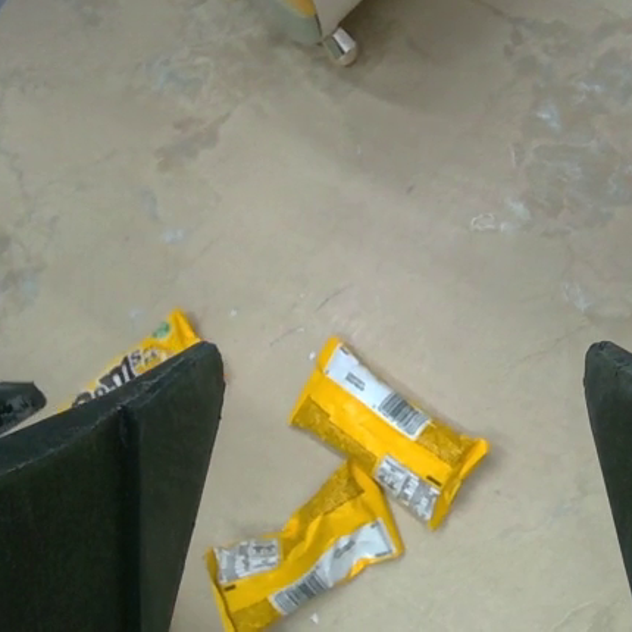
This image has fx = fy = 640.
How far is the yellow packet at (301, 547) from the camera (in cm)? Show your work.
Actual size ≈ 11.5 cm
Opposite edges: (214, 594), (385, 502)
Apparent size = sqrt((385 - 214)^2 + (594 - 502)^2) = 194 px
Depth = focal length * actual size / apparent size = 640 * 11.5 / 194 = 37.9 cm
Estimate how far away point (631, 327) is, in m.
0.40
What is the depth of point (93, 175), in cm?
53.0
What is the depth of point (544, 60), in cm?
45.8
